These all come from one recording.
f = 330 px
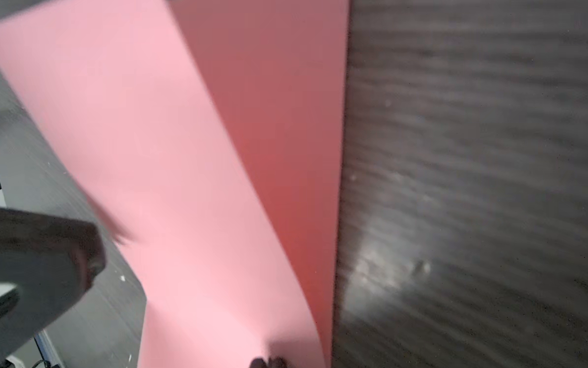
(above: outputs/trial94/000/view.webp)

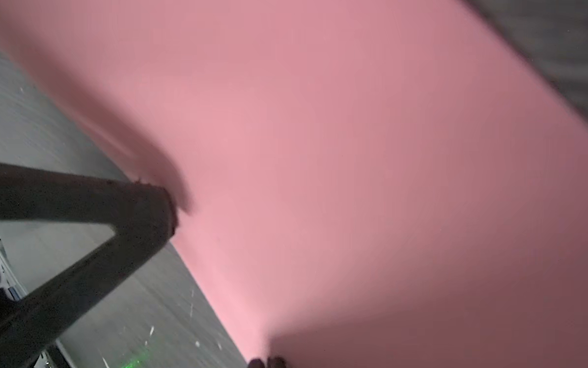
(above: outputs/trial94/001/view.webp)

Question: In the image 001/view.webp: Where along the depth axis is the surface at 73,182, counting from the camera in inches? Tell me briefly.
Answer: 3.0 inches or so.

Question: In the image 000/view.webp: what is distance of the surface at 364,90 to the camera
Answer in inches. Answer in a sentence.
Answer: I'd say 2.3 inches.

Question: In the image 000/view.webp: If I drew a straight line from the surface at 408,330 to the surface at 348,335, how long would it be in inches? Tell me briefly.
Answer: Straight line: 0.6 inches.

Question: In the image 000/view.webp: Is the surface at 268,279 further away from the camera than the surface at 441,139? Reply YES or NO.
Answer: YES.

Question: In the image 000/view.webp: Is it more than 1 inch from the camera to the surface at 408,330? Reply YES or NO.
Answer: YES.

